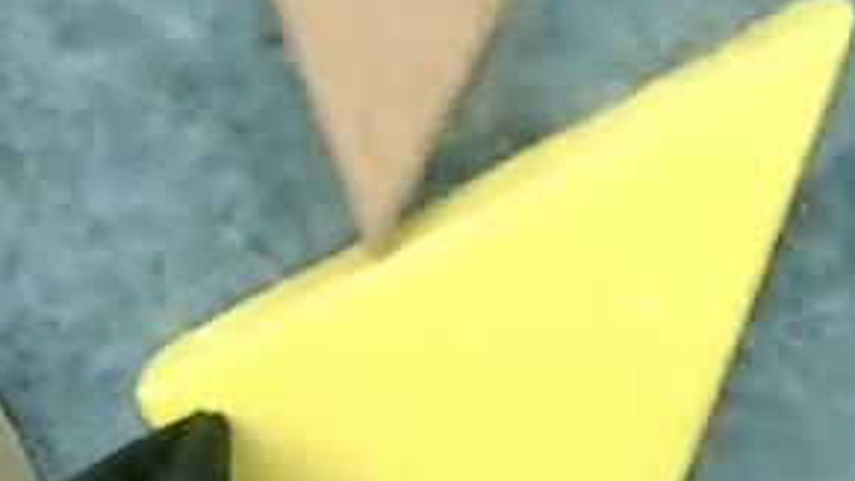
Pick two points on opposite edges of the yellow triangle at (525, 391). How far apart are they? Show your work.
Real size ≈ 3.9 cm
Edge pixels: (267, 293), (691, 454)
Apparent size = √((691 − 267)² + (454 − 293)²) = 454 px
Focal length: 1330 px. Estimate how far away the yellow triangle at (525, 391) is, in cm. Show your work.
Depth = focal length × real size / apparent size = 1330 × 3.9 / 454 = 11.4 cm
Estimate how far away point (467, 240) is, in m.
0.109
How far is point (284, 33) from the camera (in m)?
0.113
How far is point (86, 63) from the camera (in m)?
0.116
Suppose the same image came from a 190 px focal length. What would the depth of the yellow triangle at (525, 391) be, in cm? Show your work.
Depth = focal length × real size / apparent size = 190 × 3.9 / 454 = 1.6 cm
